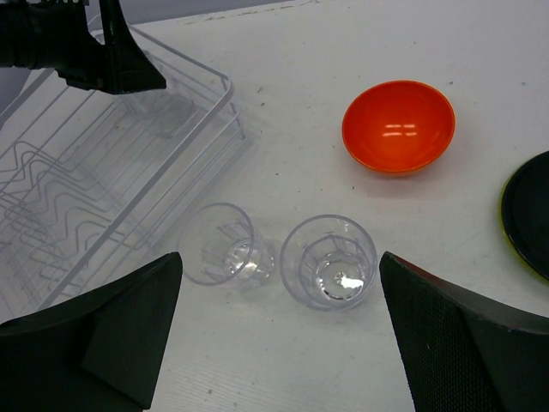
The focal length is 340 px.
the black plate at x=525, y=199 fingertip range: 28 cm
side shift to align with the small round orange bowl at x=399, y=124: right: 13 cm
